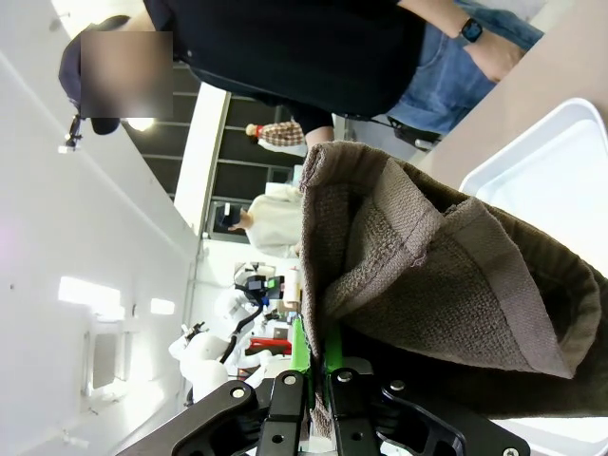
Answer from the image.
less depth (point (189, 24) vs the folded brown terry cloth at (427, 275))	The folded brown terry cloth at (427, 275).
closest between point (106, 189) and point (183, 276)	Point (106, 189).
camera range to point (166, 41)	56.6 centimetres.
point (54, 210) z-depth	189.1 centimetres.
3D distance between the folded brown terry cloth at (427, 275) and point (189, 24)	65.7 centimetres.
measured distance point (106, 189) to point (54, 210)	73.5 centimetres.
